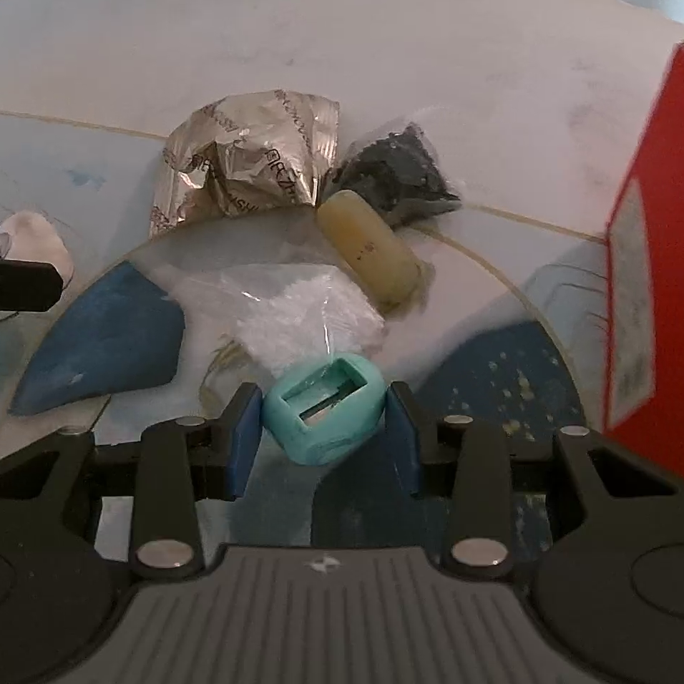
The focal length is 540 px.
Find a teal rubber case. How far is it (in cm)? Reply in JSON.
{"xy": [322, 409], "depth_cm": 13.6}
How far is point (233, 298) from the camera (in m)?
0.232
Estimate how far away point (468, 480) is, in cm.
7.3
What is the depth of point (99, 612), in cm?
4.3
